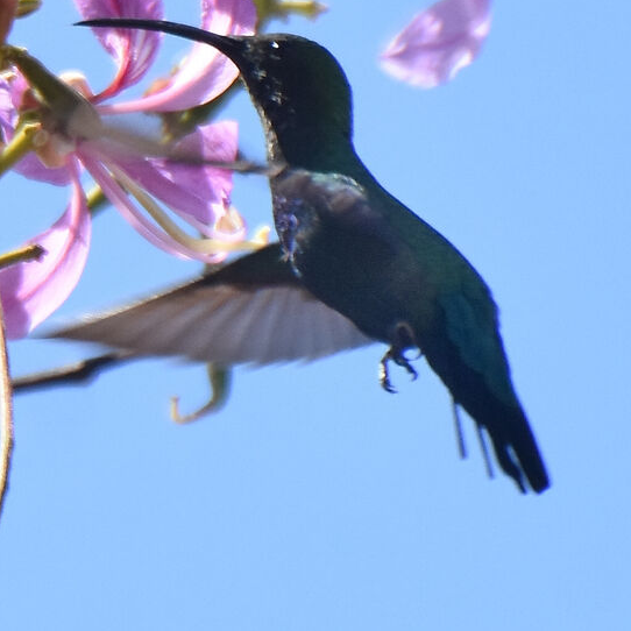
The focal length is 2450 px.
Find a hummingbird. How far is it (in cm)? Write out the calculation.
Location: (333, 261)
Edges: (100, 19), (544, 487)
Size in pixels = √((544 - 100)² + (487 - 19)²) = 645 px
Real size ≈ 11.4 cm
Distance from the camera = focal length × real size / size in pixels = 2450 × 11.4 / 645 = 43.3 cm
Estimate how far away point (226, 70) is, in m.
0.395
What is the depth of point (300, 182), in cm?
42.9
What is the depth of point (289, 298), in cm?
45.3
